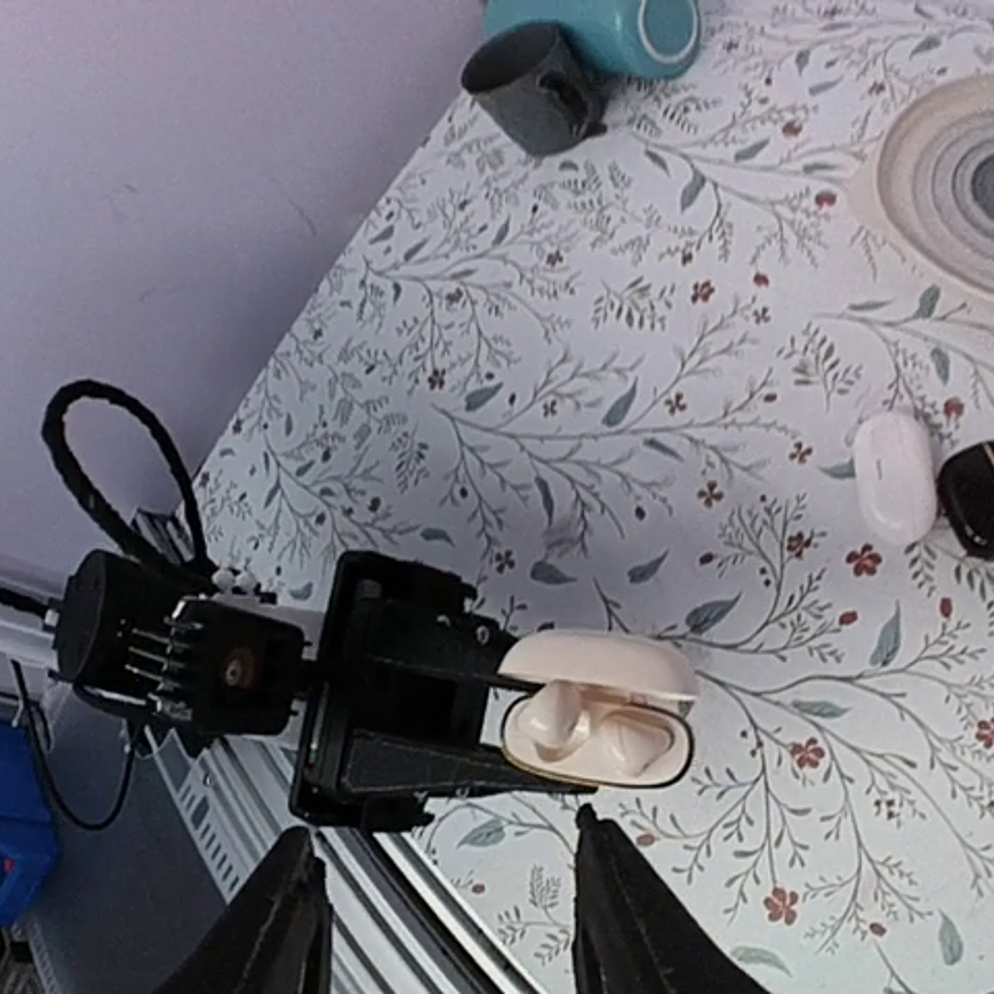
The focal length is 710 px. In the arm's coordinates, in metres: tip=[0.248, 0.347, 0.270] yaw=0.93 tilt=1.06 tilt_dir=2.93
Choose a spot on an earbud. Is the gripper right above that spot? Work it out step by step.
Earbud: at (549, 715)
Spot straight below the gripper: (785, 807)
Gap right in the picture ≈ -0.020 m
Gap up in the picture ≈ 0.031 m
Picture right, in the arm's axes = (cos(yaw), sin(yaw)) = (cos(0.93), sin(0.93)) = (0.598, 0.802)
Picture up, in the arm's axes = (-sin(yaw), cos(yaw)) = (-0.802, 0.598)
Move = gap right · picture right + gap up · picture up = -0.020 · (0.598, 0.802) + 0.031 · (-0.802, 0.598) = (-0.037, 0.002) m
New position = tip + move = (0.248, 0.347) + (-0.037, 0.002) = (0.211, 0.349) m
Length of the move = √((-0.037)² + 0.002²) = 0.037 m
Lined up (within 0.02 m)? 0.037 ≥ 0.02, so no
